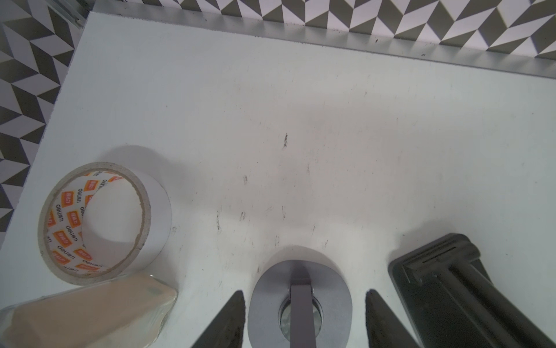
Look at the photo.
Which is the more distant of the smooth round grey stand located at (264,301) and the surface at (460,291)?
Looks like the smooth round grey stand located at (264,301).
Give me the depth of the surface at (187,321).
Depth: 16.5 centimetres.
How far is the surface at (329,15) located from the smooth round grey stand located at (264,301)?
My estimate is 27.4 centimetres.
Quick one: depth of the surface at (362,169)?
Around 18.3 centimetres.
